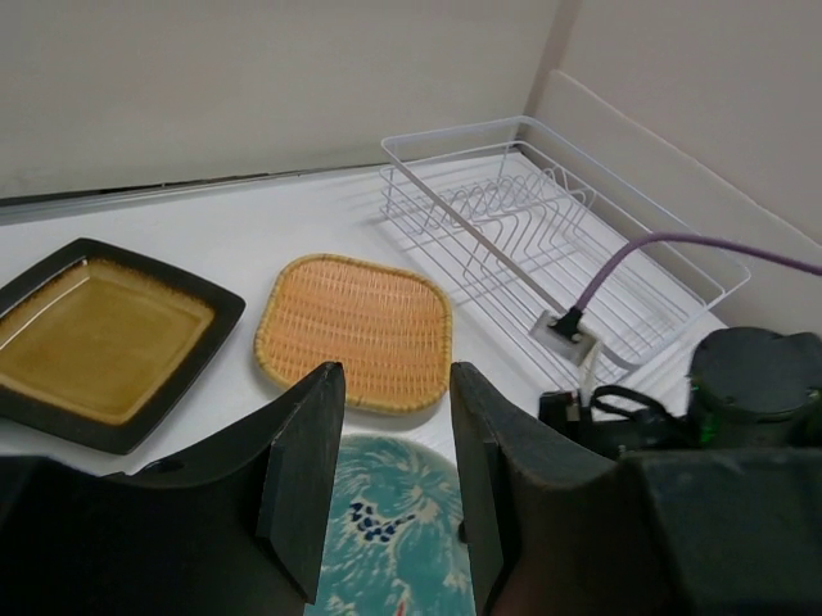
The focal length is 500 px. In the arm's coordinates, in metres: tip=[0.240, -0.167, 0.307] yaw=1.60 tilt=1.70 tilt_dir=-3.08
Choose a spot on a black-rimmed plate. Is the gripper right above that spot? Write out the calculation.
Black-rimmed plate: pixel (109, 330)
Spot straight below the gripper: below the picture
Error right in the picture ≈ -0.218 m
Error up in the picture ≈ 0.229 m
Picture right, in the arm's axes = (cos(yaw), sin(yaw)) = (cos(1.60), sin(1.60)) = (-0.029, 1.000)
Picture up, in the arm's axes = (-sin(yaw), cos(yaw)) = (-1.000, -0.029)
Move = error right * picture right + error up * picture up = -0.218 * (-0.029, 1.000) + 0.229 * (-1.000, -0.029) = (-0.223, -0.225) m
Goal = tip + move = (0.240, -0.167) + (-0.223, -0.225) = (0.017, -0.392) m
Distance to move = sqrt((-0.223)^2 + (-0.225)^2) = 0.317 m
Lined up (within 0.02 m)? 0.317 >= 0.02, so no
